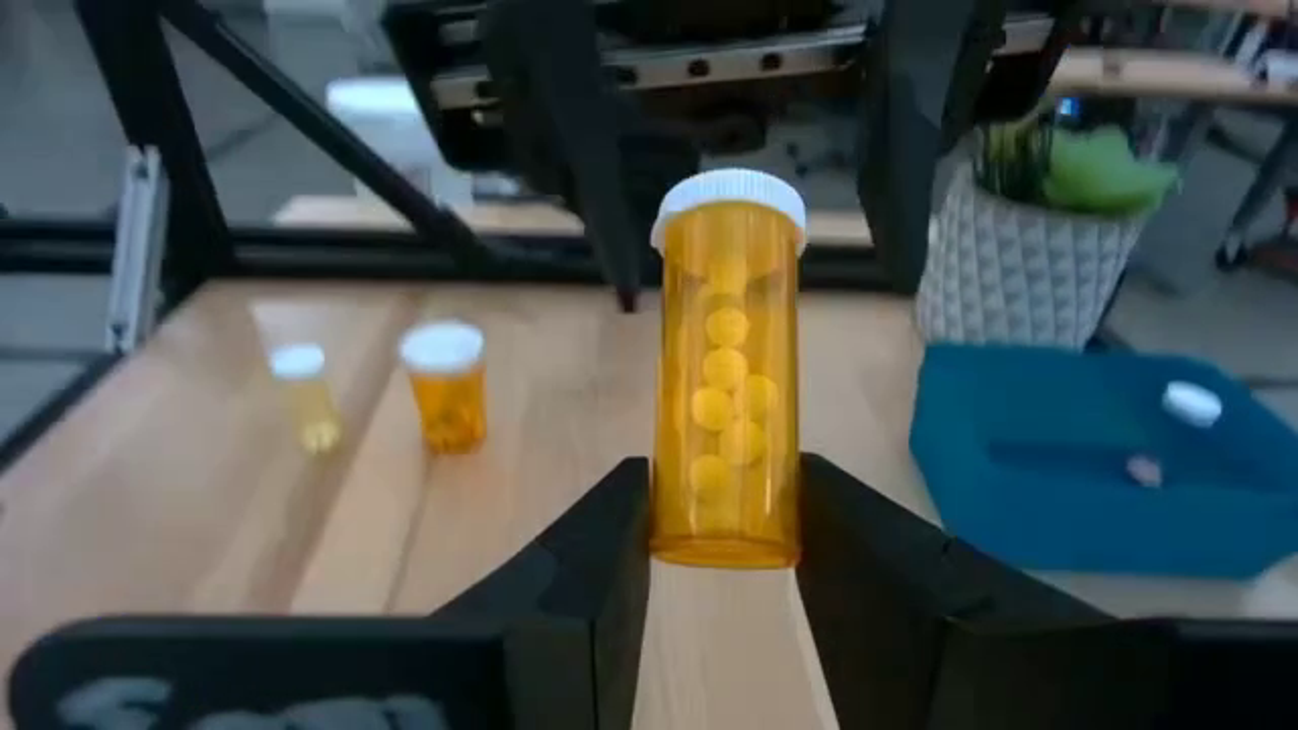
<question>Could you tell me the width of the cap at x=439, y=351?</question>
<answer>4.5 cm or so.</answer>
<question>How far do you reckon the cap at x=439, y=351 is from the small pale bottle at x=295, y=357?</question>
<answer>Around 7.7 cm, point to point.</answer>
<question>Could you estimate how far the cap at x=439, y=351 is from the camera?</question>
<answer>It's about 36.3 cm away.</answer>
